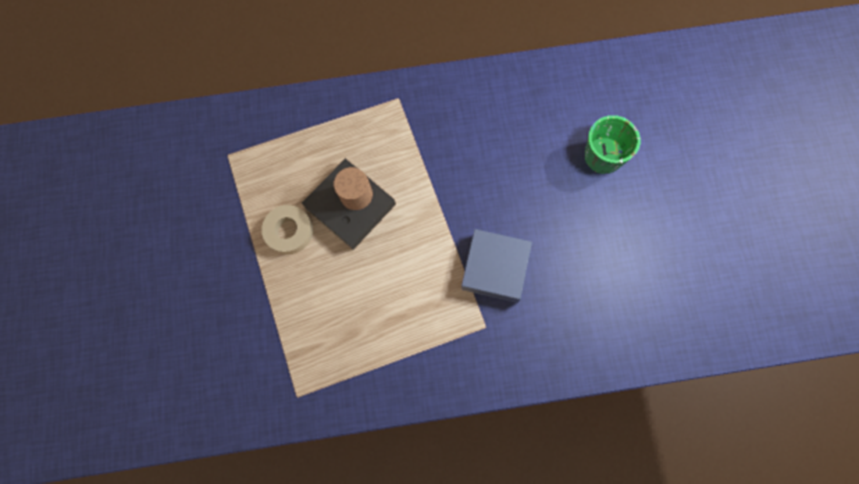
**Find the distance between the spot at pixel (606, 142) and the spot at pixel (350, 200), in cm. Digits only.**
38.6

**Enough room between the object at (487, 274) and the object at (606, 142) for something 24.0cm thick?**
no

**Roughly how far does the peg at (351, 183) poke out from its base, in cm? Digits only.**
4.6

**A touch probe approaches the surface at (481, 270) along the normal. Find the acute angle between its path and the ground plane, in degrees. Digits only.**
90

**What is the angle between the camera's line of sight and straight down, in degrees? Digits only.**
15

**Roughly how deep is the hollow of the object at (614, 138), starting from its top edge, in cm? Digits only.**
5.4

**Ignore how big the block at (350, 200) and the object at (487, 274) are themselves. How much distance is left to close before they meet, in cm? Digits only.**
12.1

